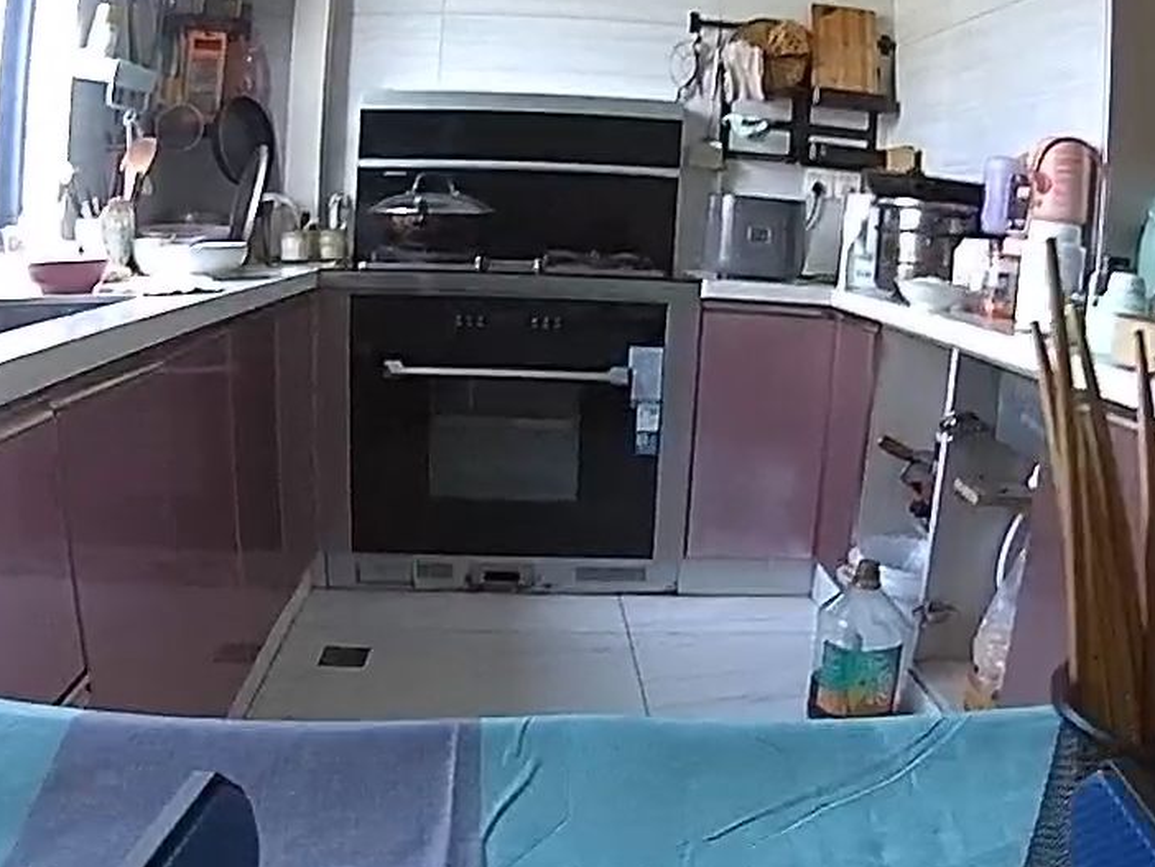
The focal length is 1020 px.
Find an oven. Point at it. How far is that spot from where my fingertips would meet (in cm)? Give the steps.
Where the fingertips would meet: pixel (659, 753), depth ≈ 13.1 cm
Oven: pixel (517, 418), depth ≈ 240.9 cm
Ahead = object depth - fingertip depth = 240.9 - 13.1 = 227.8 cm
Right of the fingertips ≈ -34.3 cm
Down from the fingertips ≈ -20.4 cm
Straight-line distance = √(ahead² + right² + down²) = √(227.8² + (-34.3)² + (-20.4)²) = 231.3 cm
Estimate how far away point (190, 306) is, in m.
1.358
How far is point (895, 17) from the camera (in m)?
2.759
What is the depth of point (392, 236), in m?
2.419
